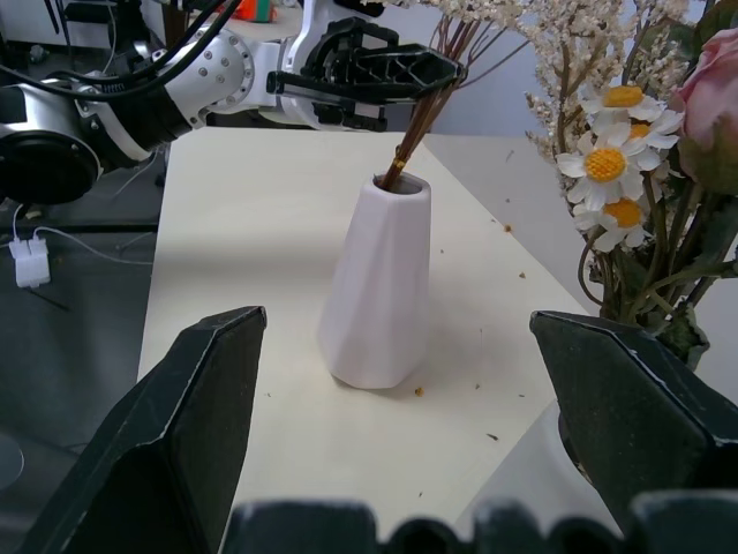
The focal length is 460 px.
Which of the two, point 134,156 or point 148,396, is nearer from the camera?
point 148,396

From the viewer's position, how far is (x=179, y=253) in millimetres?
445

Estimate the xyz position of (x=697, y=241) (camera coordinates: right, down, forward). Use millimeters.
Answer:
(90, -9, 122)

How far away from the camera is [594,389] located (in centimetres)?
7.9

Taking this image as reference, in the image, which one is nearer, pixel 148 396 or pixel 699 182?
pixel 148 396

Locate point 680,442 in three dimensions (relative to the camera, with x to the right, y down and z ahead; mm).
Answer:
(43, 23, 60)

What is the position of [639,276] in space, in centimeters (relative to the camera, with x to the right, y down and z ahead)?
(8.1, 0.0, 13.3)

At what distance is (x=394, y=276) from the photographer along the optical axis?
10.99 inches

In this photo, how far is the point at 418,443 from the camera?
31.2 cm

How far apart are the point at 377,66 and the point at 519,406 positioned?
264 millimetres

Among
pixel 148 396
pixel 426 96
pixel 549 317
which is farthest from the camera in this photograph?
pixel 426 96

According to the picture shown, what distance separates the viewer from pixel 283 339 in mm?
369

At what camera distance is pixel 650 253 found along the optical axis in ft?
0.436

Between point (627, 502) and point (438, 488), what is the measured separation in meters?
0.240

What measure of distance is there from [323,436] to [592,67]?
10.21 inches

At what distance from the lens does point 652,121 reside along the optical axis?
0.118 meters

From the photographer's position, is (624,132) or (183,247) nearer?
(624,132)

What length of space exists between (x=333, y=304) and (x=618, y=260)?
7.97 inches

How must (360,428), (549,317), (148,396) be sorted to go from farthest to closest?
1. (360,428)
2. (549,317)
3. (148,396)

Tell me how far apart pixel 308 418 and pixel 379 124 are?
7.97 inches

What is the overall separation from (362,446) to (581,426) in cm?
24.1

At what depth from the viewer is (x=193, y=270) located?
0.425 m

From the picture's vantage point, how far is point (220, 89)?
1.084 feet
